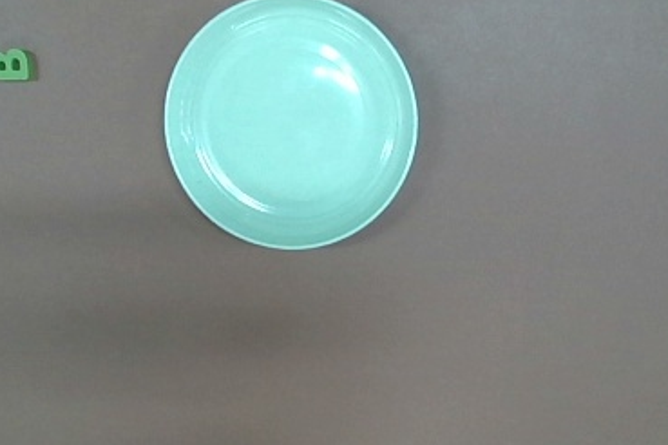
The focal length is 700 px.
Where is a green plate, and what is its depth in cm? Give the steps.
Location: (290, 113)
Opposite edges: (165, 121), (417, 121)
Span in pixels = 417 − 165 = 252 px
Physical span ≈ 19.8 cm
Distance from the camera = focal length × physical span ÷ span in pixels = 700 × 19.8 ÷ 252 = 55.0 cm
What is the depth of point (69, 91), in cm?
57.3
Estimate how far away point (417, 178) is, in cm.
57.6
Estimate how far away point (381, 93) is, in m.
0.558
